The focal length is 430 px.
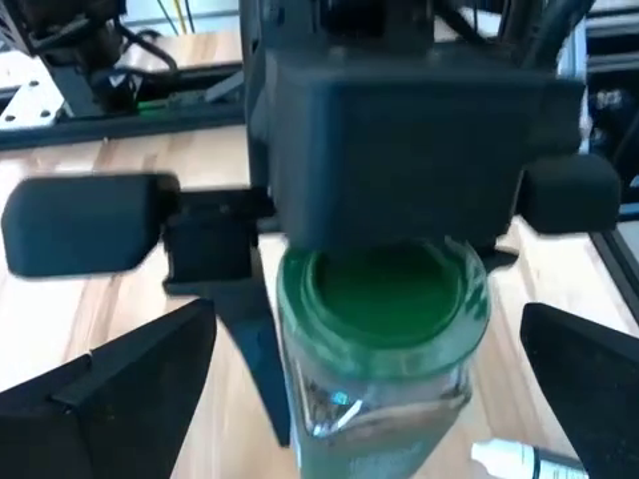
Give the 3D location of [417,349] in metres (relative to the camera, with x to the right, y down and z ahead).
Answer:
(0.017, 0.019, 0.074)

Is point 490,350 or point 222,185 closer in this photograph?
point 490,350

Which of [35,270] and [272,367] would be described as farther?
[272,367]

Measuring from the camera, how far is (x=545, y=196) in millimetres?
127

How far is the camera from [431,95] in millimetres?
66

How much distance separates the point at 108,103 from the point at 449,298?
0.38m

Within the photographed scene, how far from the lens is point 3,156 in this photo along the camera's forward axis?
15.32 inches

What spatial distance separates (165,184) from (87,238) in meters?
0.03

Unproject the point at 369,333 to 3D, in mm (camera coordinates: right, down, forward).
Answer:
(9, 16, 74)

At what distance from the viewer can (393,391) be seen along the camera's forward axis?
7.6 cm

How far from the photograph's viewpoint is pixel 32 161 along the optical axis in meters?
0.38

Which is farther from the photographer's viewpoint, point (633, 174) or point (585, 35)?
point (633, 174)

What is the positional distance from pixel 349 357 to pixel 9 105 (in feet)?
1.49

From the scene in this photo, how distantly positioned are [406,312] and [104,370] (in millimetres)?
51

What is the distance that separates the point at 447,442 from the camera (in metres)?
0.21

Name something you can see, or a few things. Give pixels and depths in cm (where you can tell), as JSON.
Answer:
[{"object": "glass jar", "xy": [377, 349]}, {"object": "green lid", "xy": [384, 288], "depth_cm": 8.1}]

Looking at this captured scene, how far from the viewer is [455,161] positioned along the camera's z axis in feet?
0.23

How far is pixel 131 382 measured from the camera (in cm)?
7.1
